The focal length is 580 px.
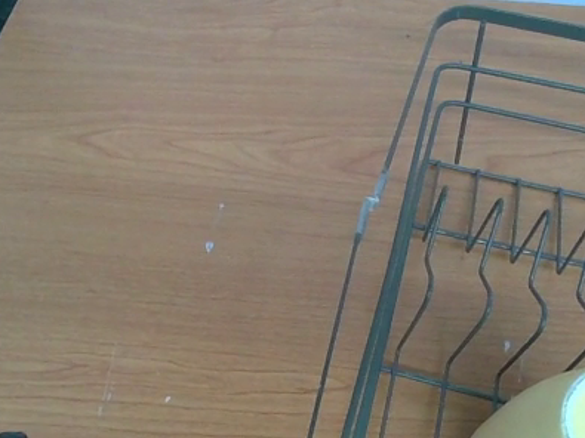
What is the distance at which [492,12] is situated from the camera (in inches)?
13.31

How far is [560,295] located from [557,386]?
0.161 m

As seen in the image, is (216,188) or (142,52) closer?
(216,188)

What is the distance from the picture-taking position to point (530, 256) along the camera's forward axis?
39.3cm

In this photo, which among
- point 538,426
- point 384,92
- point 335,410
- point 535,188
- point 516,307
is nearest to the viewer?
point 538,426

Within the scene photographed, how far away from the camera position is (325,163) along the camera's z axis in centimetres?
44.0

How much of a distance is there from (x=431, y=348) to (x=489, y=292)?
2.25 inches

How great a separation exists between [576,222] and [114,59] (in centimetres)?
39.3

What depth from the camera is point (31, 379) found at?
13.85 inches

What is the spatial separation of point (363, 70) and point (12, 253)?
0.307 metres

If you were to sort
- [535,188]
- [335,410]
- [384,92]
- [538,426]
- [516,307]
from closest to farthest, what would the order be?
[538,426], [335,410], [516,307], [535,188], [384,92]

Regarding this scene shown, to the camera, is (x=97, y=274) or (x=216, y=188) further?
(x=216, y=188)

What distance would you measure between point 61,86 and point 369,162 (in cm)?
26.2

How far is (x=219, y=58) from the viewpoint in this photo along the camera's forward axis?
1.654 ft

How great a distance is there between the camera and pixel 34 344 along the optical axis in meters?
0.364

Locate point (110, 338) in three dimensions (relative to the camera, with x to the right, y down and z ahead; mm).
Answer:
(-116, 76, 366)

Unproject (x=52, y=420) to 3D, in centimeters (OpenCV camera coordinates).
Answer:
(-14.2, 12.0, 33.8)

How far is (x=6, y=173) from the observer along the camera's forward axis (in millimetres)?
440

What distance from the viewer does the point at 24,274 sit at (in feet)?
1.287

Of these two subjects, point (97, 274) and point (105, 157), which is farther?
point (105, 157)

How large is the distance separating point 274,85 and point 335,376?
251 mm

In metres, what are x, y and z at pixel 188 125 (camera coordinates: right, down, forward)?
(-0.081, -0.073, 0.464)

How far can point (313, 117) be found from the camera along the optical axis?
466 millimetres
